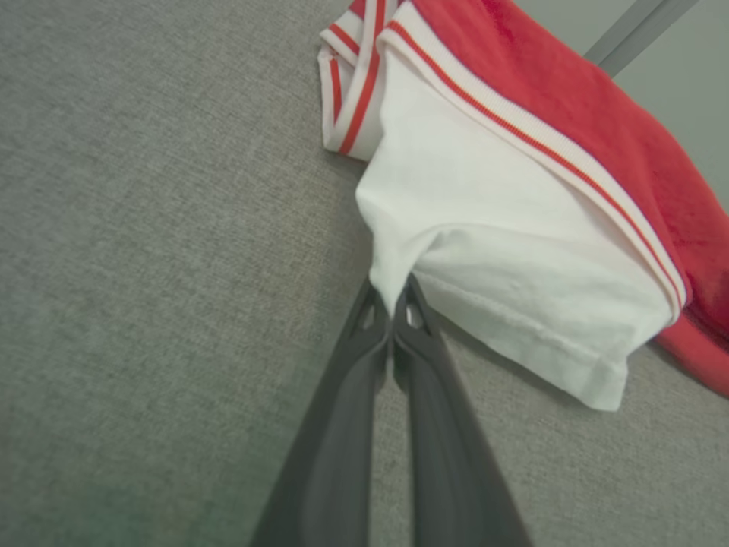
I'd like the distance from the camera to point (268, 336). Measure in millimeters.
101mm

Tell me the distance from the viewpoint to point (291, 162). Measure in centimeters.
12.5cm

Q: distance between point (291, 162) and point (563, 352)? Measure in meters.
0.114m

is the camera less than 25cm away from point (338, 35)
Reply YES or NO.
YES

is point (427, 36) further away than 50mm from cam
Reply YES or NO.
YES

